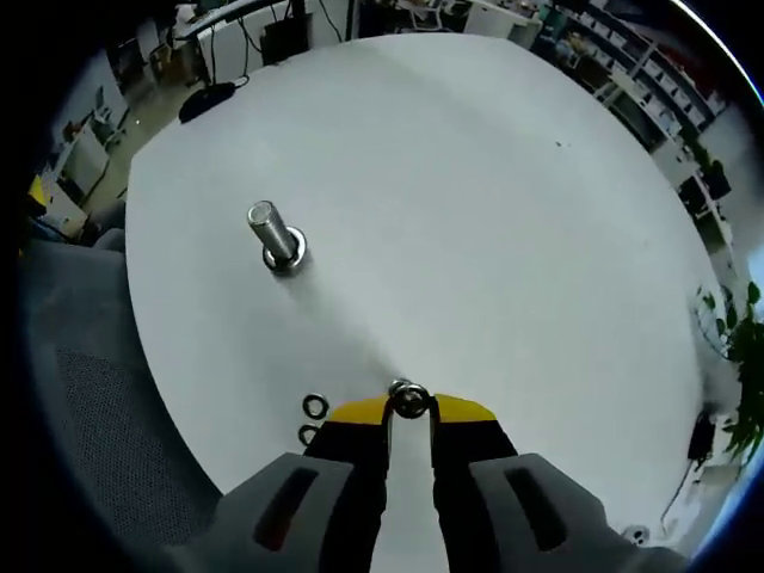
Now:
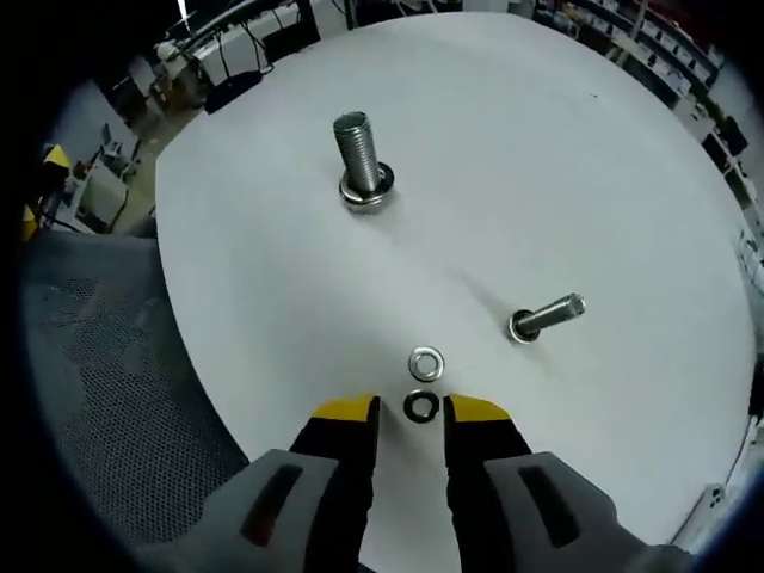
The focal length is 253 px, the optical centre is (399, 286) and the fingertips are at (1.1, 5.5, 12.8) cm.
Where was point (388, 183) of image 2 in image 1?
[299, 254]
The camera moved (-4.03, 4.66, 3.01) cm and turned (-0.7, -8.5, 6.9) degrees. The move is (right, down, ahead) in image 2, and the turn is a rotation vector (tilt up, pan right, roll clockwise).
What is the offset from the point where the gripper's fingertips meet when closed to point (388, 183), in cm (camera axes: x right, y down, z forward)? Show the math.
Match in image 1: (299, 254)
Lens distortion: small
Without the rotation = (299, 254) rotated by (0.7, 8.5, -6.9) degrees = (337, 262)
Shift in y = 262 - 183 = 79 px
Pixels from centre = 262 - 286 = -24 px
Depth = (focal length × move down - pixels from centre × move ahead) / shift = (253 × 4.66 - (-24) × 3.01) / 79 = (1178.98 - (-72.24)) / 79 = 1251.22 / 79 = 15.8 cm
Right of the camera ≈ -0.7 cm
Down from the camera ≈ -6.8 cm
From the fingertips = (right, down, depth) - fingertips = (-0.7, -6.8, 15.8) - (1.1, 5.5, 12.8) = (-1.8, -12.3, 3.0) cm
Would the fingertips close on that exact spot? no
